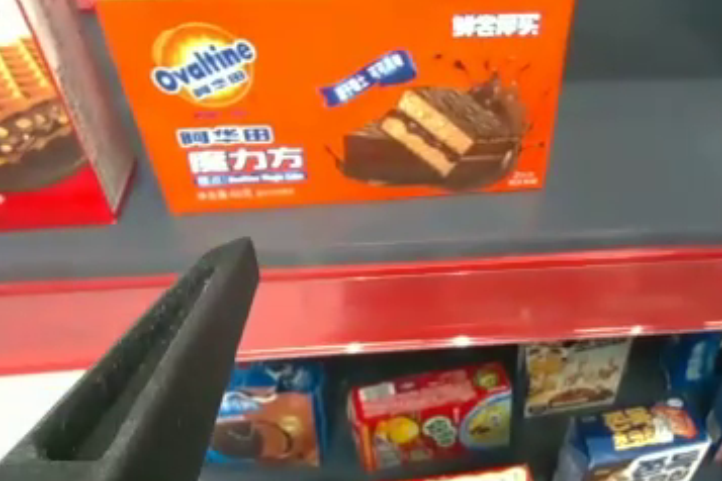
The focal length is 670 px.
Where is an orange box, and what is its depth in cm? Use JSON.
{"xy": [342, 73], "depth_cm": 25.0}
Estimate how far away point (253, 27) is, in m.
0.233
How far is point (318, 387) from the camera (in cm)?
59.5
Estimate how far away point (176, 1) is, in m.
0.222
